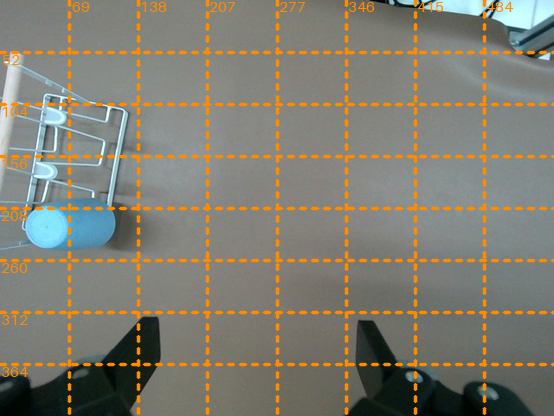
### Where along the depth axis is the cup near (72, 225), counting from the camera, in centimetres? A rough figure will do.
42

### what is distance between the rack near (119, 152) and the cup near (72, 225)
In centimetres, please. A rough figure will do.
18

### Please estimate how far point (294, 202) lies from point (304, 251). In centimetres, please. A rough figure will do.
9

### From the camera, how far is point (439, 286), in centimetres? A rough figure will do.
60

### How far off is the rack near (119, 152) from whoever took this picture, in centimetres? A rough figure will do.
56

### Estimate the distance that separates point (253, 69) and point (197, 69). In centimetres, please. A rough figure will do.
9

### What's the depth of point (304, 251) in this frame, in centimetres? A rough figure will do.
58

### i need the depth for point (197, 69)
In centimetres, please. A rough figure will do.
56

